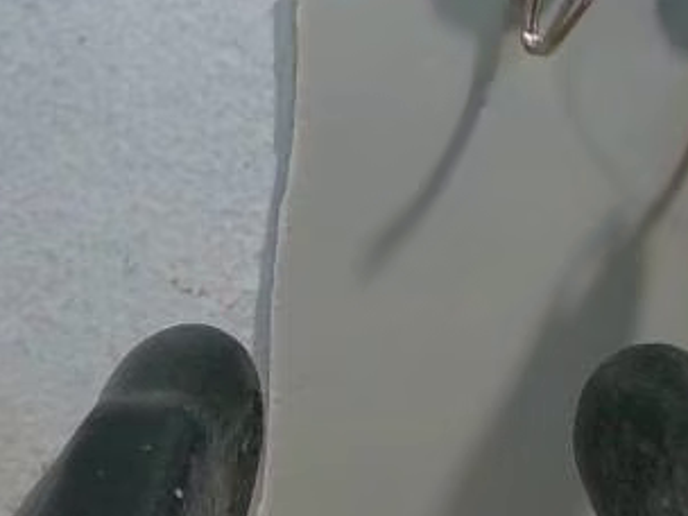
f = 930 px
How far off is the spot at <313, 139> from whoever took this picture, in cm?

roughly 19.9 centimeters

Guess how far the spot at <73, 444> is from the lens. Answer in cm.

roughly 7.3 centimeters

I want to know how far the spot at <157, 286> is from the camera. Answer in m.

roughly 0.197 meters

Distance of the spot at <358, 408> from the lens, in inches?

roughly 8.6 inches

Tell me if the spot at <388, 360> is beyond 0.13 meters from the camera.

yes

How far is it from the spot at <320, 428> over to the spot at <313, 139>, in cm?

roughly 6.9 centimeters

